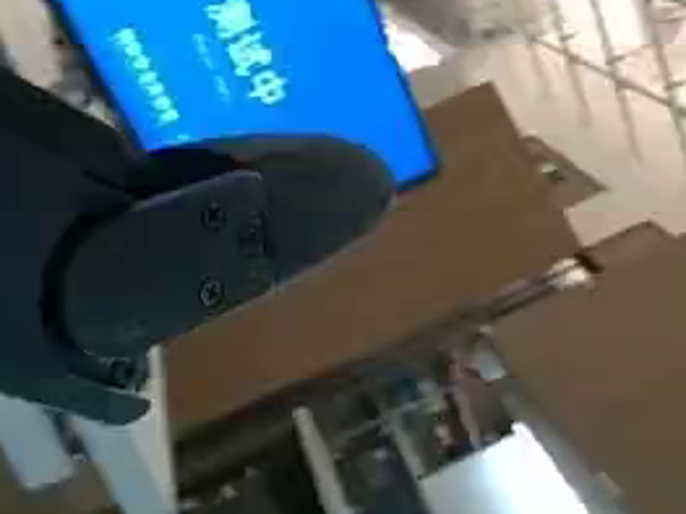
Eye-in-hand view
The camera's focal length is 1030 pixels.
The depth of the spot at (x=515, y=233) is 4.00 m.
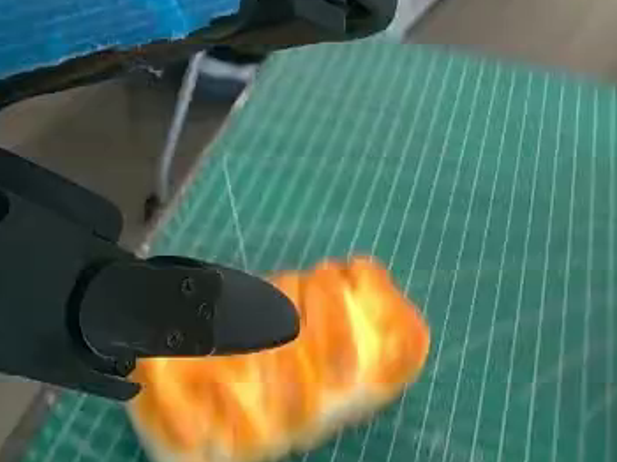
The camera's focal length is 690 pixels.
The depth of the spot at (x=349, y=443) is 0.26 m.
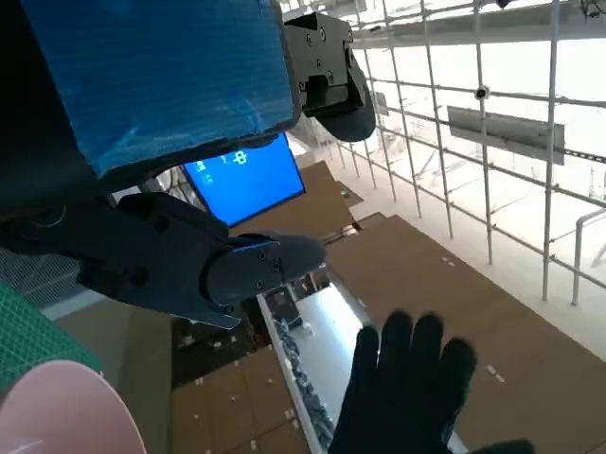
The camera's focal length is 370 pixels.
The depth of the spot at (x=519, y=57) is 2.56 m.
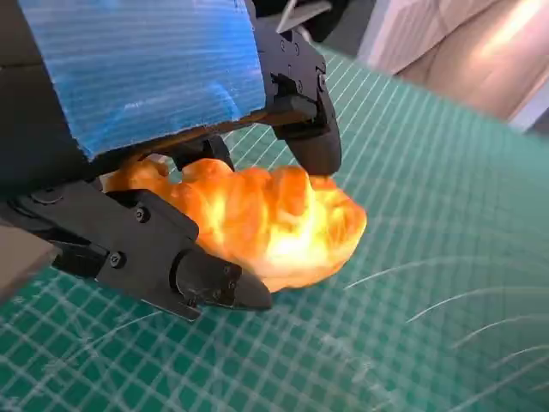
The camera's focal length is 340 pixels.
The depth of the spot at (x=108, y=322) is 0.15 m.
